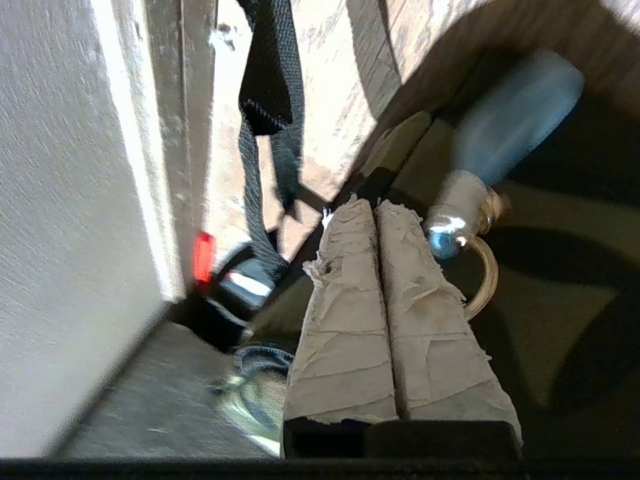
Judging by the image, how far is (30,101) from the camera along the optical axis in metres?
0.20

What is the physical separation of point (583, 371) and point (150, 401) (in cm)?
60.2

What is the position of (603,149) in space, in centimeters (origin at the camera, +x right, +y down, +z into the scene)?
(11.4, -3.7, 16.7)

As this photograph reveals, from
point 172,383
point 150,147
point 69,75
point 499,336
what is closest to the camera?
point 499,336

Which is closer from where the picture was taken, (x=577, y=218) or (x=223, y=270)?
(x=577, y=218)

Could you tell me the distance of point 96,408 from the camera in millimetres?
593

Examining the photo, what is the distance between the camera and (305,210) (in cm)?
41.5

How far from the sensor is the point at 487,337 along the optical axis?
0.412ft

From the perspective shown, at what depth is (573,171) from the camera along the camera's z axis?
6.19 inches

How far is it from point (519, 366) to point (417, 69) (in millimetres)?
168

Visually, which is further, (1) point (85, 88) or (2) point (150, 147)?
(2) point (150, 147)

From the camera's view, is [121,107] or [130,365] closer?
[121,107]

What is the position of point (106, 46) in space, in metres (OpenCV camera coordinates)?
(-0.107, -0.097, 0.218)

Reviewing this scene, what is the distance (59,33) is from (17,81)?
27 mm

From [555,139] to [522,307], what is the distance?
76 millimetres

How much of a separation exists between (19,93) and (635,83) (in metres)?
0.27

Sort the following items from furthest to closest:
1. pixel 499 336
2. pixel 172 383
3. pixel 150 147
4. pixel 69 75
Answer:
pixel 172 383
pixel 150 147
pixel 69 75
pixel 499 336

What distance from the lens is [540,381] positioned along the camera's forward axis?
4.75 inches

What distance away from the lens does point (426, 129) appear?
0.548ft

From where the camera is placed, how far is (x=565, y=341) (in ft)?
0.41

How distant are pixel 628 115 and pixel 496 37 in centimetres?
6.8

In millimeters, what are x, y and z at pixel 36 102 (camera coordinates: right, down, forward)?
(-132, -64, 205)

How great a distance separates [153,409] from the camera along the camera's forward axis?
1.969ft
